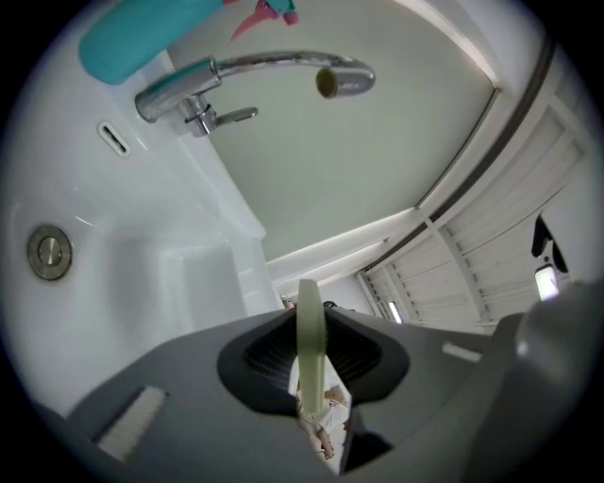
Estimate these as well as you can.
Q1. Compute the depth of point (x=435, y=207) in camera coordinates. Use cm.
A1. 134.2 cm

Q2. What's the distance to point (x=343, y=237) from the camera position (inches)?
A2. 57.9 in

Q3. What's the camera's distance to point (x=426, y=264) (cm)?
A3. 210.3 cm

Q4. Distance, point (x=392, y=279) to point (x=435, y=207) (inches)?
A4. 89.0 in

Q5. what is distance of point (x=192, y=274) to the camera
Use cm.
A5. 23.2 cm

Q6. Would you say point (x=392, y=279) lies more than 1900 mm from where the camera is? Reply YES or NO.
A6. YES

